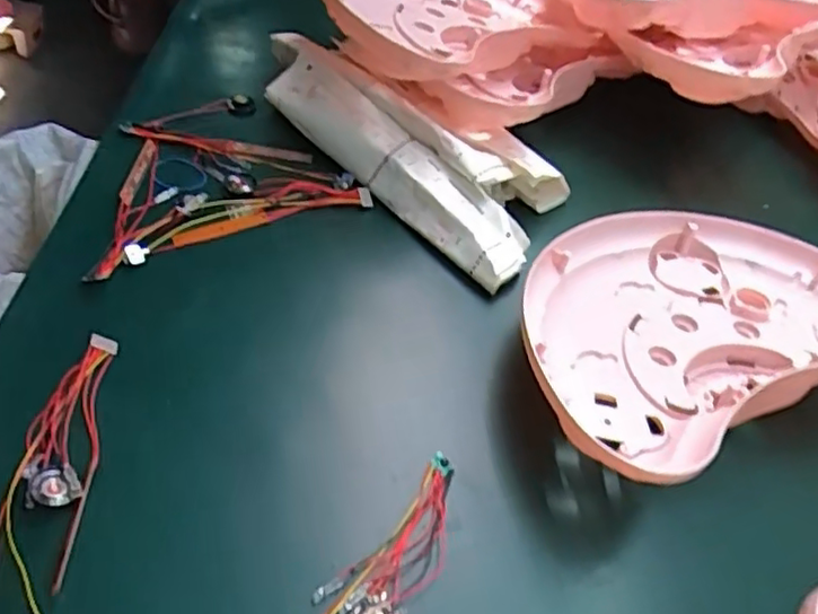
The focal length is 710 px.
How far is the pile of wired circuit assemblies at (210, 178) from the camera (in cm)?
62.9
